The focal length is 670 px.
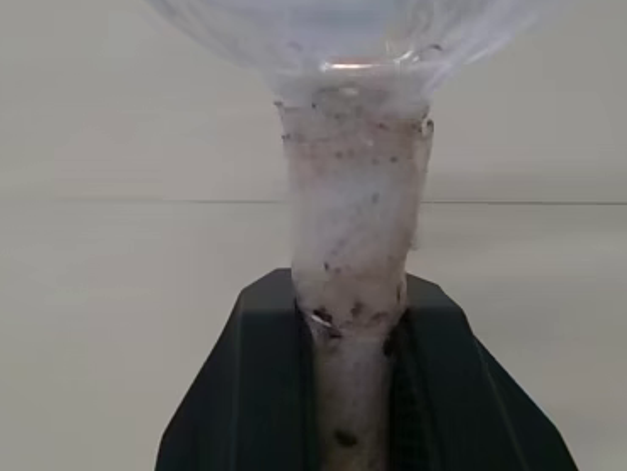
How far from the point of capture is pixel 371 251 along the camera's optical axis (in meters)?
0.072

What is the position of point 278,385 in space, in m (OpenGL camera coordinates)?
(-0.003, -0.015, -0.067)

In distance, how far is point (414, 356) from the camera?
7.2cm

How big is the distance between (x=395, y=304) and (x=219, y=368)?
2.1 centimetres

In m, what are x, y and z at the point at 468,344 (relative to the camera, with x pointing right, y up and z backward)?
(0.017, -0.012, -0.074)

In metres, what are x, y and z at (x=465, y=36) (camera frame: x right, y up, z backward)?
(0.015, 0.019, -0.066)

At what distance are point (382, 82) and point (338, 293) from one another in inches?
0.90

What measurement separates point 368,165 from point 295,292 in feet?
0.056

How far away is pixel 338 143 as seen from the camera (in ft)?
0.227

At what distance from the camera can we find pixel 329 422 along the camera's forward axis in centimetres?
7.6

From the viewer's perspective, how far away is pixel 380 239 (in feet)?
0.237

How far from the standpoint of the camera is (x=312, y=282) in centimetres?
7.3

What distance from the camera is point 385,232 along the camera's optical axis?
72 mm

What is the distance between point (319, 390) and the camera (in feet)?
0.247

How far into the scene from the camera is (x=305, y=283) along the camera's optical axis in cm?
7.4

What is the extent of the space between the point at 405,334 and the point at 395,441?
0.012m
